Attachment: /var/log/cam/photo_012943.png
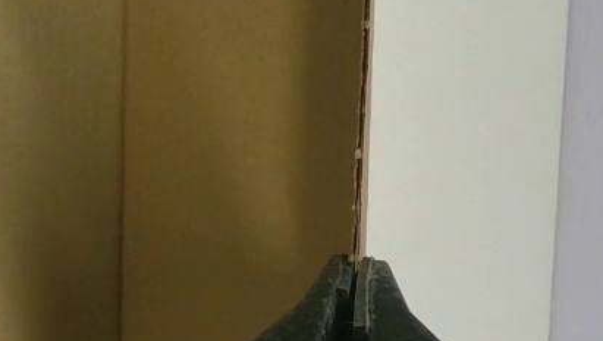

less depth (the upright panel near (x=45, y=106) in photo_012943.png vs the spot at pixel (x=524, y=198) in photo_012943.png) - the upright panel near (x=45, y=106) in photo_012943.png
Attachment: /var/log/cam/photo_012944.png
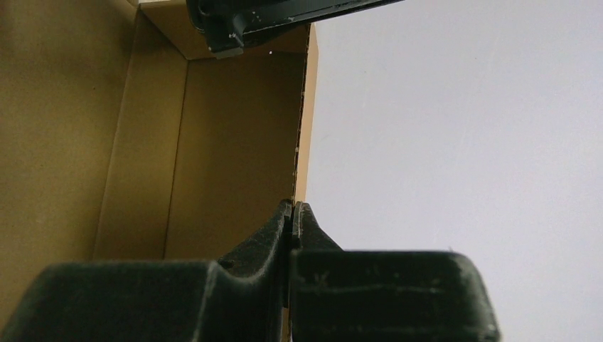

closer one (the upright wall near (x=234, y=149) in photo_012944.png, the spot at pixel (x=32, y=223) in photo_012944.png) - the spot at pixel (x=32, y=223) in photo_012944.png
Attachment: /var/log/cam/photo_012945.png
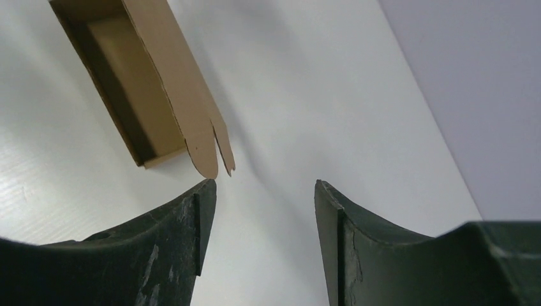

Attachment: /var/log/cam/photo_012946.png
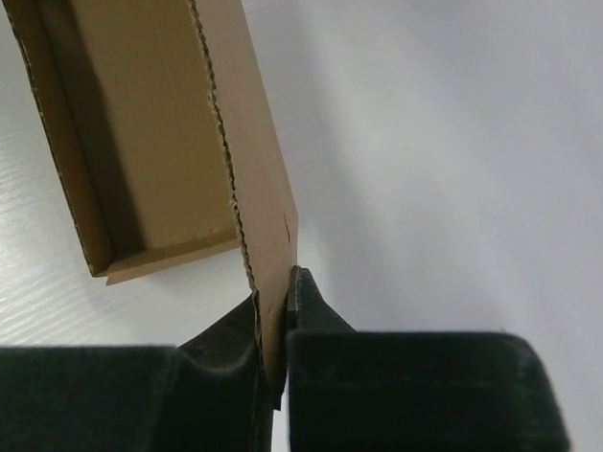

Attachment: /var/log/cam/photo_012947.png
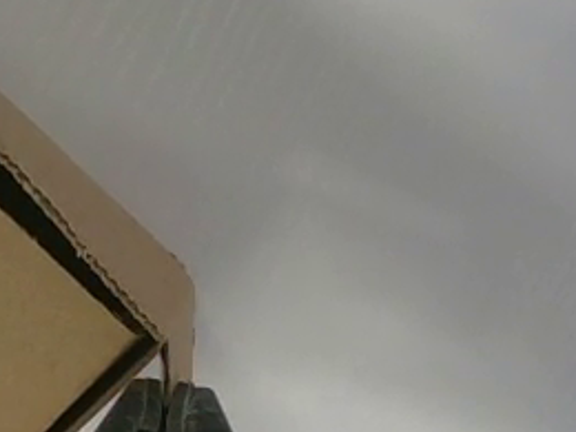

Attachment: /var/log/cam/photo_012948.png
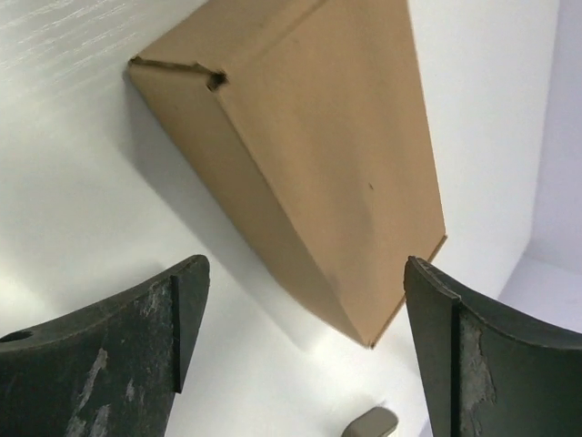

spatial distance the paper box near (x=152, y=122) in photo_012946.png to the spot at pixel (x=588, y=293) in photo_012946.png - 14.1 inches
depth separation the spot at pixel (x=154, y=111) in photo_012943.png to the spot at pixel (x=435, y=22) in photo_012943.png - 6.4 inches
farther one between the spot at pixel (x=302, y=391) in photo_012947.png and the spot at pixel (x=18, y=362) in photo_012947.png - the spot at pixel (x=302, y=391) in photo_012947.png
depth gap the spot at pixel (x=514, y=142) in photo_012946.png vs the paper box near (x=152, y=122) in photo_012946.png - 3.2 inches
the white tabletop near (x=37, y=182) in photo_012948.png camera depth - 5.2 inches
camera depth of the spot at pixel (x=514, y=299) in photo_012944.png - 24.1 inches
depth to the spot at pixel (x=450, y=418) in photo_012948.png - 3.7 inches
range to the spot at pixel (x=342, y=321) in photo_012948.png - 7.9 inches
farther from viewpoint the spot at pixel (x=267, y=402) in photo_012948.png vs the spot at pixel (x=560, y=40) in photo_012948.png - the spot at pixel (x=560, y=40) in photo_012948.png
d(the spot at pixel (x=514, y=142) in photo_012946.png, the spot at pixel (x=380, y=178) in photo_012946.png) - 4.6 inches
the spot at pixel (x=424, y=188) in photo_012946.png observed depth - 11.5 inches
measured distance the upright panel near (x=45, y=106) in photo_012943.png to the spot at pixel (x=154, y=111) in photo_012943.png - 1.3 inches
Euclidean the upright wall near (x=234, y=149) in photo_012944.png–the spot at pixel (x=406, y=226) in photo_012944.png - 19.8 inches
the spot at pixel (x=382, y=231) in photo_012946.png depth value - 11.1 inches
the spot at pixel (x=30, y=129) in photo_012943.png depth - 8.2 inches
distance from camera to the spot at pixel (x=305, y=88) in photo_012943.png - 7.1 inches
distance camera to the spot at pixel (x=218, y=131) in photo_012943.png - 7.9 inches
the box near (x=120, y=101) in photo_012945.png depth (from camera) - 12.4 inches
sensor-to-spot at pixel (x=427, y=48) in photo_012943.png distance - 14.9 inches
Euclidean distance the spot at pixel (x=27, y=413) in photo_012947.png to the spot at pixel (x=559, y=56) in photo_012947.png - 7.1 inches
